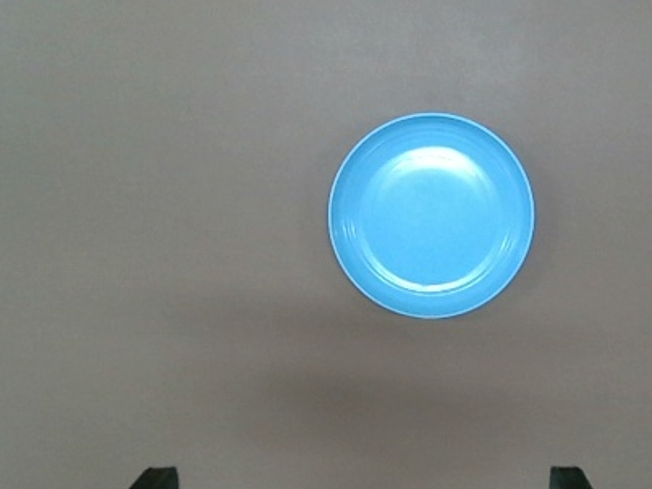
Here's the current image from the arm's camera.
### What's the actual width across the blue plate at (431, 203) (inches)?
About 7.7 in, judging by the image.

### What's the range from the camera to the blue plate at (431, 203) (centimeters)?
Maybe 61.6 cm.

